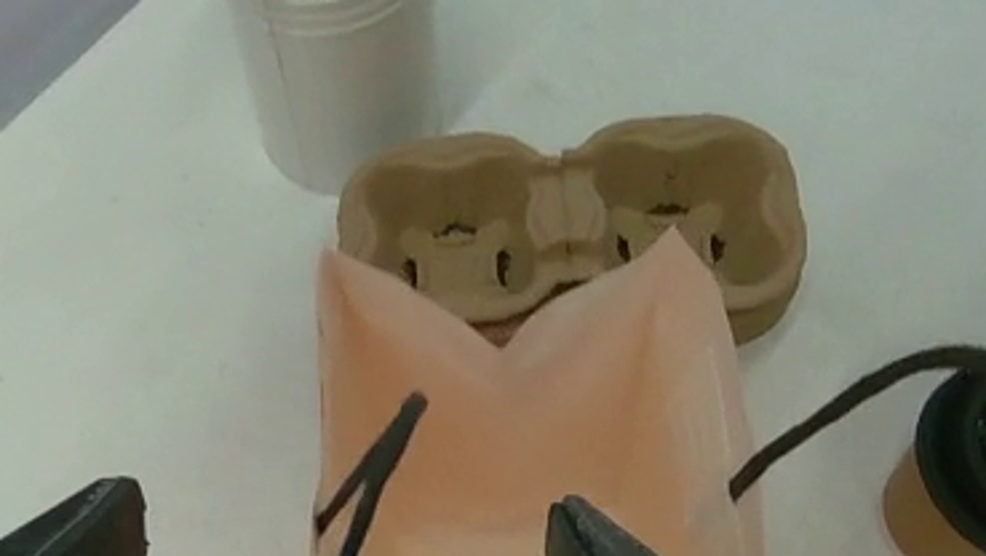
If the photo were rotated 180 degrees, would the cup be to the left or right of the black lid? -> right
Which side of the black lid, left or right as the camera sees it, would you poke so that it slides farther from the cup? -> left
